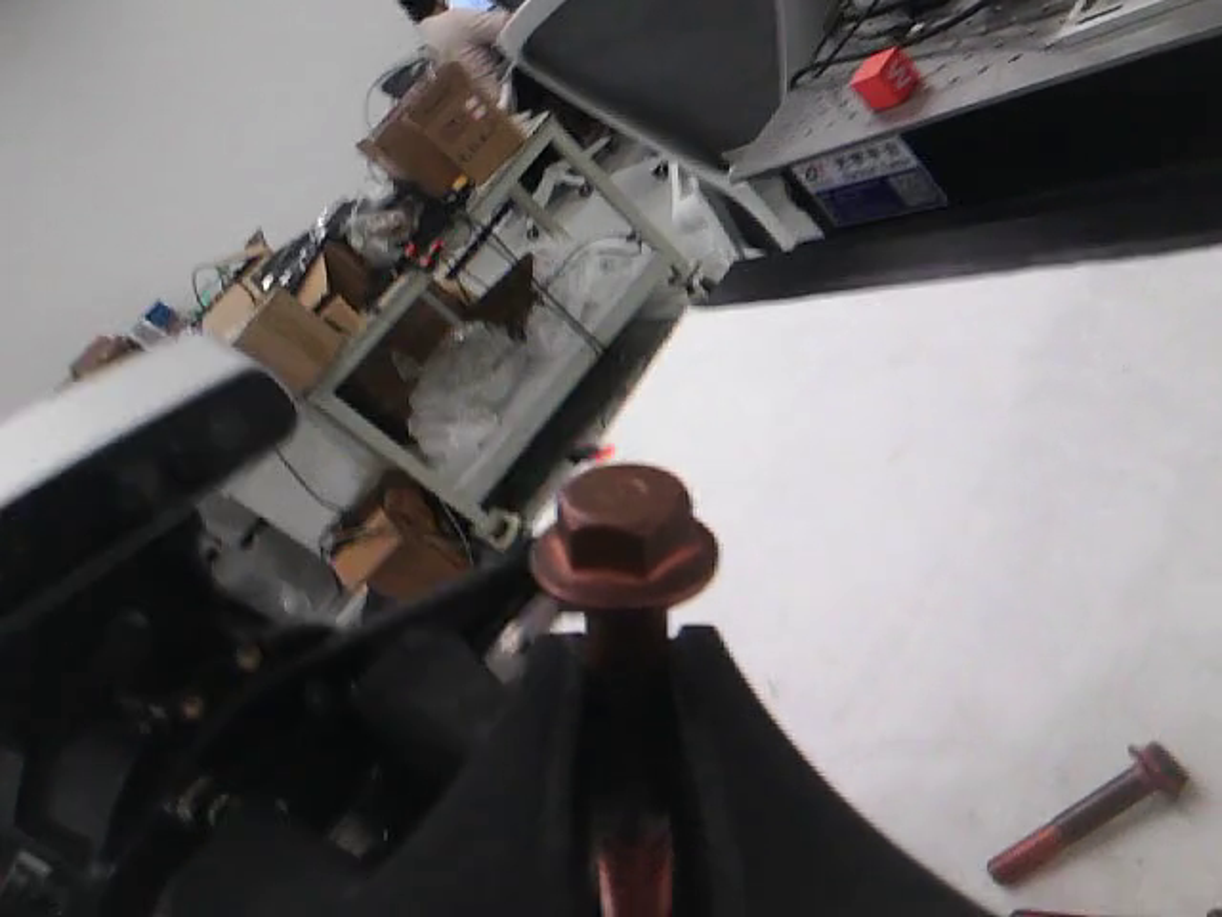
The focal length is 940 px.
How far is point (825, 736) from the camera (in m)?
0.441
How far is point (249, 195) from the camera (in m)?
4.129
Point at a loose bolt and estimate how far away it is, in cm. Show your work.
Pixel: (1089, 822)
Endpoints: (987, 863), (1175, 760)
Size in pixels = sqrt((1175 - 987)**2 + (863 - 760)**2) = 214 px
True size ~ 7.4 cm
Depth = focal length * true size / size in pixels = 940 * 7.4 / 214 = 32.5 cm
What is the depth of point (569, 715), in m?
0.096
